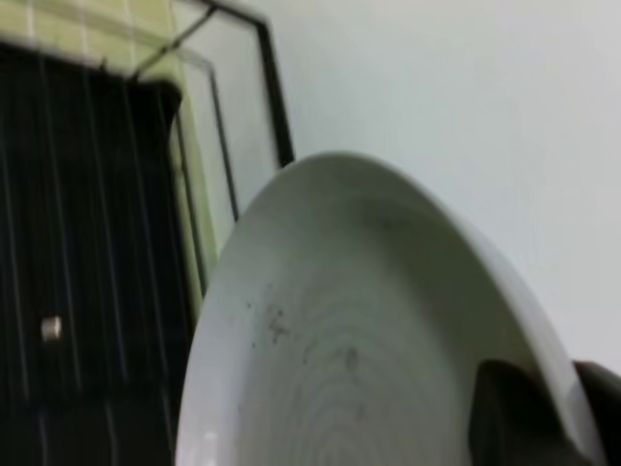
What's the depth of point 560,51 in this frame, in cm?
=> 26.9
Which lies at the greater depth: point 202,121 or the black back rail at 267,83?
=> point 202,121
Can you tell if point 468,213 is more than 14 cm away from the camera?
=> yes
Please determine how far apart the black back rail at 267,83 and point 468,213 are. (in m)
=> 0.158
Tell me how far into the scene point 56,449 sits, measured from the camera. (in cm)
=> 32.7
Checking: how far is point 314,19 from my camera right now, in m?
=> 0.375
